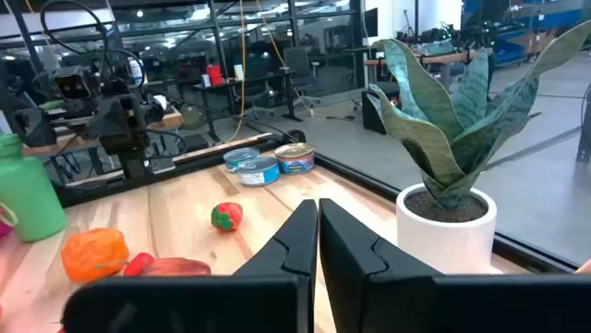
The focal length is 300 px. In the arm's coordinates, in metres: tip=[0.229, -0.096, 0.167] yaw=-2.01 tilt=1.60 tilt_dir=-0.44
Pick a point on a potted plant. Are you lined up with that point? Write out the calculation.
Potted plant: at (452, 129)
Going straight down, the gripper lands: below the image
Offset right in the image ≈ 0.124 m
Offset up in the image ≈ 0.160 m
Image right, in the arm's axes = (cos(yaw), sin(yaw)) = (cos(-2.01), sin(-2.01)) = (-0.425, -0.905)
Image up, in the arm's axes = (-sin(yaw), cos(yaw)) = (0.905, -0.425)
Move = offset right × image right + offset up × image up = 0.124 × (-0.425, -0.905) + 0.160 × (0.905, -0.425) = (0.092, -0.180) m
New position = tip + move = (0.229, -0.096) + (0.092, -0.180) = (0.321, -0.276) m
Length of the move = √(0.092² + (-0.180)²) = 0.202 m
Lined up (within 0.02 m)? 0.202 ≥ 0.02, so no
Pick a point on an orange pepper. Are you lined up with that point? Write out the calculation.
Orange pepper: at (95, 252)
Going straight down, the gripper lands: below the image
Offset right in the image ≈ -0.282 m
Offset up in the image ≈ 0.214 m
Image right, in the arm's axes = (cos(yaw), sin(yaw)) = (cos(-2.01), sin(-2.01)) = (-0.425, -0.905)
Image up, in the arm's axes = (-sin(yaw), cos(yaw)) = (0.905, -0.425)
Move = offset right × image right + offset up × image up = -0.282 × (-0.425, -0.905) + 0.214 × (0.905, -0.425) = (0.314, 0.164) m
New position = tip + move = (0.229, -0.096) + (0.314, 0.164) = (0.543, 0.068) m
Length of the move = √(0.314² + 0.164²) = 0.354 m
Lined up (within 0.02 m)? 0.354 ≥ 0.02, so no
